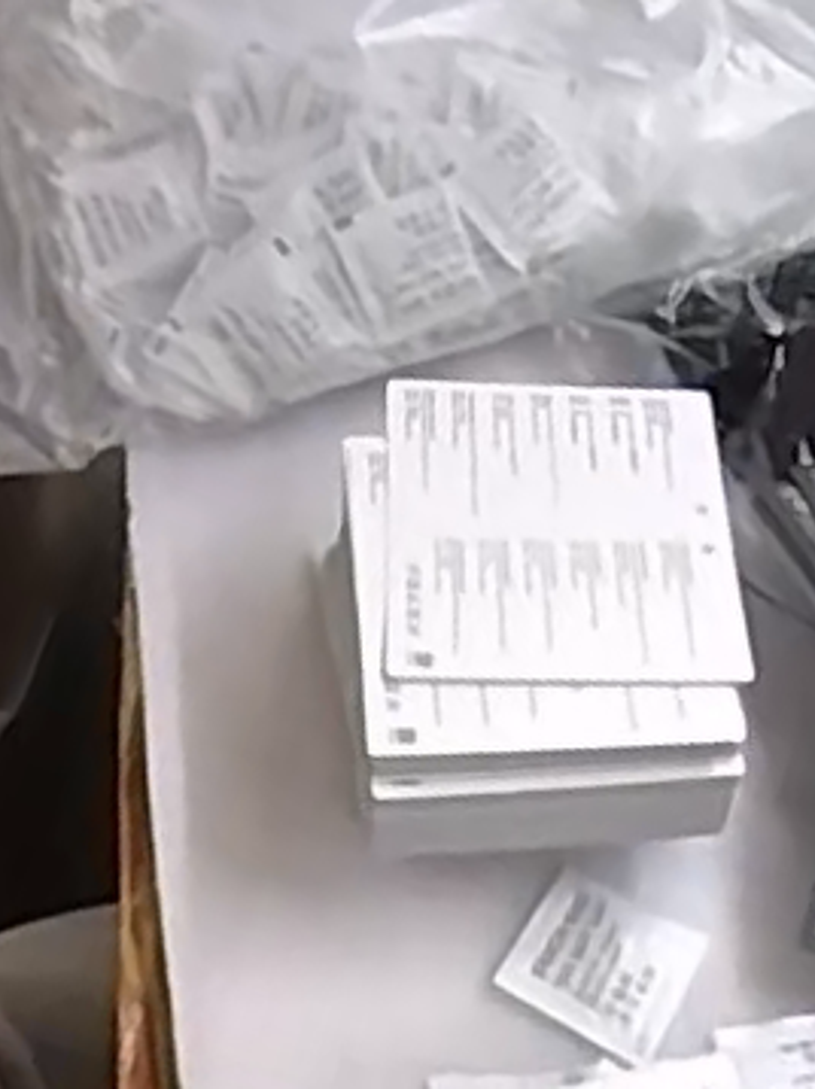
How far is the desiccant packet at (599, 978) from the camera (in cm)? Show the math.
Opposite edges: (520, 929), (679, 1008)
True size ≈ 4.5 cm
Size in the image = √((679 − 520)² + (1008 − 929)²) = 178 px
Focal length ≈ 1720 px
Depth = focal length × true size / size in the image = 1720 × 4.5 / 178 = 43.5 cm
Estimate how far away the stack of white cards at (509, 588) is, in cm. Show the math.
Opposite edges: (536, 385), (536, 851)
True size ≈ 12.5 cm
Size in the image = 851 − 385 = 466 px
Depth = focal length × true size / size in the image = 1720 × 12.5 / 466 = 46.1 cm
